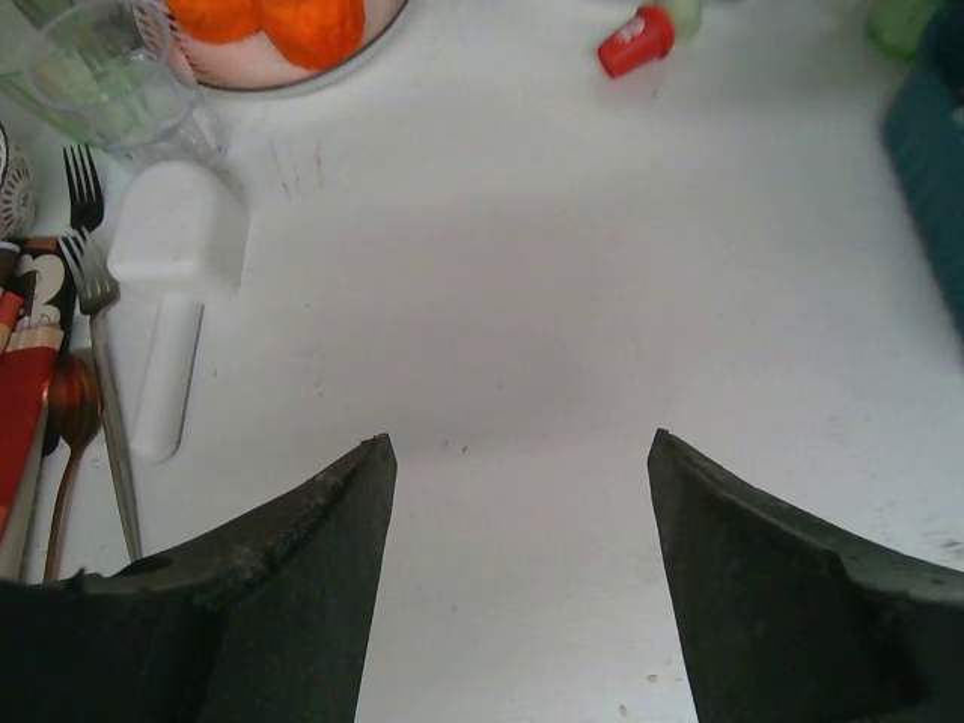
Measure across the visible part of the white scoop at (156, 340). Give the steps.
Physical span ~ 17.6 cm
Edges: (131, 449), (199, 165)
Apparent span = sqrt((199 - 131)**2 + (449 - 165)**2) = 292 px
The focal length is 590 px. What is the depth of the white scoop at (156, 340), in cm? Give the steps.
Depth = focal length * physical span / apparent span = 590 * 17.6 / 292 = 35.6 cm
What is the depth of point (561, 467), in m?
0.32
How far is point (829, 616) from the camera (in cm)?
6.8
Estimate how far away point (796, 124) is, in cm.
37.7
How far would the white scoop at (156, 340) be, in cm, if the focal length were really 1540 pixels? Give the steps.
Depth = focal length * physical span / apparent span = 1540 * 17.6 / 292 = 92.8 cm
